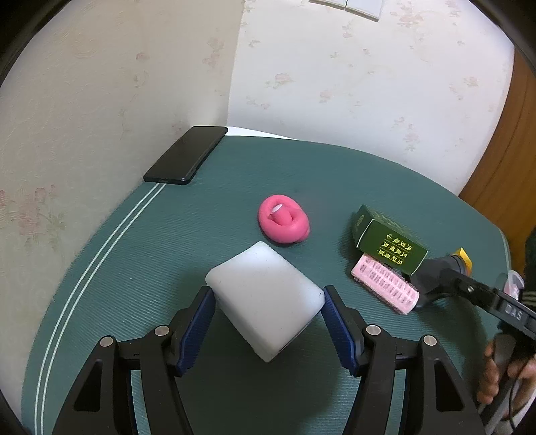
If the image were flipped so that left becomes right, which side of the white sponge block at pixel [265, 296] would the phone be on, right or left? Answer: Right
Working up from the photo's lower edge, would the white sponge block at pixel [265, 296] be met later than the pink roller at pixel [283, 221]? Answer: No
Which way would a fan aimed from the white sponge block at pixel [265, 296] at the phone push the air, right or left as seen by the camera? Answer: Left
